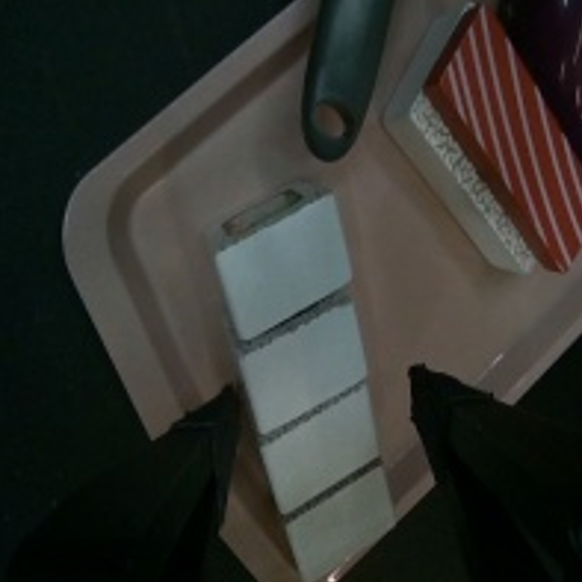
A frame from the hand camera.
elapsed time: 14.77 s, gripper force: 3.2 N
### How far is the pink tray located at 140,255 from me, looking through this camera? In inches, please.
around 6.1 inches

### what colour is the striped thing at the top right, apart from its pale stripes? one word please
red

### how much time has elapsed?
14.77 s have elapsed.

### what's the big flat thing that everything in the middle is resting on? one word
tray

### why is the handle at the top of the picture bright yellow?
it's not yellow, it's dark grey-green

### Range to the spot at pixel 471,302? In inches, please.
around 7.3 inches

